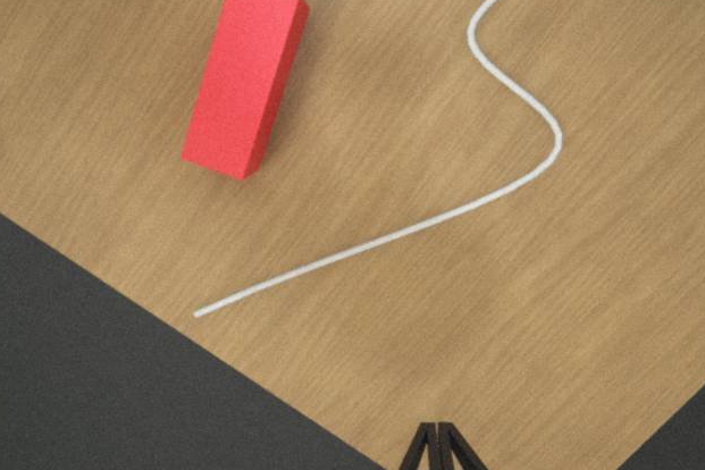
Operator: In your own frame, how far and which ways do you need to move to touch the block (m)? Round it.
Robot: left by 0.09; up by 0.10; forward by 0.16
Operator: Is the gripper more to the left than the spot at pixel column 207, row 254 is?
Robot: no
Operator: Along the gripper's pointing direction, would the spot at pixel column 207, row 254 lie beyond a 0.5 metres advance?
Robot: no
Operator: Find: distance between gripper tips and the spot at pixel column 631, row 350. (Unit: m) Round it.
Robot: 0.28
